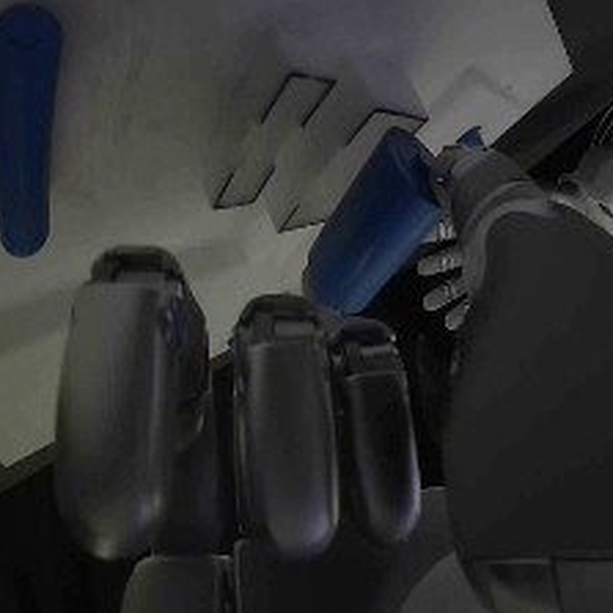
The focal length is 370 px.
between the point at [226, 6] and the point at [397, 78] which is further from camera The point at [397, 78] is farther.
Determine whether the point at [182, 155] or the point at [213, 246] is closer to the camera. It looks like the point at [182, 155] is nearer.
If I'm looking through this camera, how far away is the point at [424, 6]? About 10.4 centimetres.
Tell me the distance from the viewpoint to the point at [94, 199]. Looks like 10.6 centimetres.
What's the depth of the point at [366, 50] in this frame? It's roughly 11.2 centimetres from the lens.
